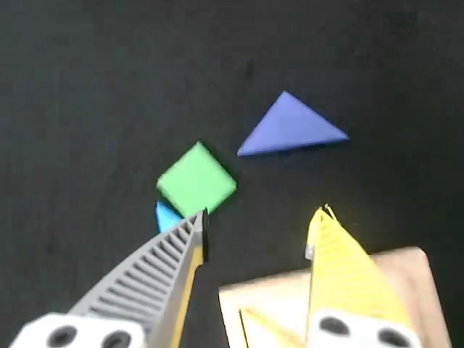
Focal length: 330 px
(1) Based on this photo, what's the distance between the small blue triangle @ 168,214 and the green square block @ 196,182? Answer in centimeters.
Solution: 2.7
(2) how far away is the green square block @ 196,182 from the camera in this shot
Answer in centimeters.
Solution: 19.8
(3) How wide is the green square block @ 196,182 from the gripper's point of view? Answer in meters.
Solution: 0.039
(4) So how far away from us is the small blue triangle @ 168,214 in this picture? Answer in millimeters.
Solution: 201
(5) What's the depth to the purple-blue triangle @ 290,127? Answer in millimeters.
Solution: 200
